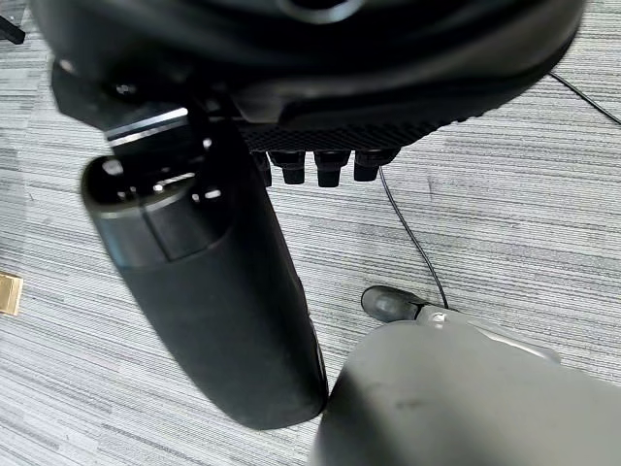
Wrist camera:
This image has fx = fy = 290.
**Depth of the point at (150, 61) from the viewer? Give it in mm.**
48 mm.

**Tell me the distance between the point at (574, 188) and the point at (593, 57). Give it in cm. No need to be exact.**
26 cm.

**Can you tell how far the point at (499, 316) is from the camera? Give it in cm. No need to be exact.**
54 cm.

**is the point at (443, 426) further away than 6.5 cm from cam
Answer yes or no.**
Yes.

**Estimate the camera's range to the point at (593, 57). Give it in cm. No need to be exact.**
55 cm.

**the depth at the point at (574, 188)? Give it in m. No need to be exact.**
0.53 m.

